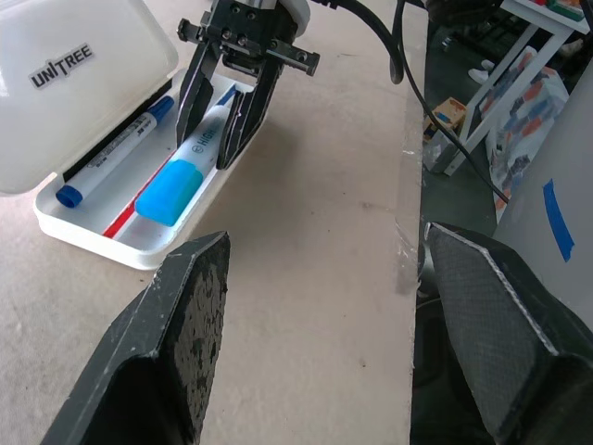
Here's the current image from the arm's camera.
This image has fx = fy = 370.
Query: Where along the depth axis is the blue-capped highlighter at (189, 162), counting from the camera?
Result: 22.3 centimeters.
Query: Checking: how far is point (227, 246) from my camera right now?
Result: 10.2 centimeters.
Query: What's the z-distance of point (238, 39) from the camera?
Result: 23.0 centimeters.
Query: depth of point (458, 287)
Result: 8.5 centimeters.
